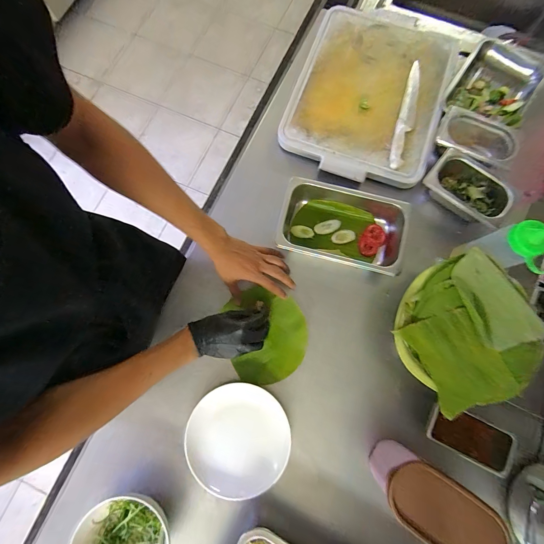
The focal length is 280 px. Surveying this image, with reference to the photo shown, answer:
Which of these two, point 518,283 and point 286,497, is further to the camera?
point 286,497

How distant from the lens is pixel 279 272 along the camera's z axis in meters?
0.576

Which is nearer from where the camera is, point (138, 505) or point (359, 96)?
point (138, 505)

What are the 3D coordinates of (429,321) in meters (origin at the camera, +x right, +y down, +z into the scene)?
(0.284, 0.090, 0.512)

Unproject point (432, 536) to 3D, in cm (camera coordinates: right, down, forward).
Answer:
(23.4, 38.6, 41.6)

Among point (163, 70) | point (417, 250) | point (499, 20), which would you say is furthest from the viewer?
point (163, 70)

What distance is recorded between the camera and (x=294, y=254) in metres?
0.661

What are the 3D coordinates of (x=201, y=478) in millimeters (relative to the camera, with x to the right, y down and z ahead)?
(-128, 375, 517)

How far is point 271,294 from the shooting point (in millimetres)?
599

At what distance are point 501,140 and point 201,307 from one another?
737mm

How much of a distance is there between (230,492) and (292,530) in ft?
0.500

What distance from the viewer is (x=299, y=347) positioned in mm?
582

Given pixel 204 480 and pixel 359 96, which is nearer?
pixel 204 480

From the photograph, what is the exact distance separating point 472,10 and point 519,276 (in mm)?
1244

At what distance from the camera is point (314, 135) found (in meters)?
0.657

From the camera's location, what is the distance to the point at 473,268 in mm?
498

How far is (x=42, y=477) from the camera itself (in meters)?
1.273

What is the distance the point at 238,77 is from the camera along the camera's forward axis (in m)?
1.726

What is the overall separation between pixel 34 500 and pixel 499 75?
2.237 meters

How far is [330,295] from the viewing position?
65.1 centimetres

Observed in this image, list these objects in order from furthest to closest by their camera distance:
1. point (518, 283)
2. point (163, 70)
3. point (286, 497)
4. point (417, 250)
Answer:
point (163, 70) > point (417, 250) > point (286, 497) > point (518, 283)

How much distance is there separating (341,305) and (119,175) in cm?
49.4

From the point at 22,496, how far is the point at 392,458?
1622 millimetres
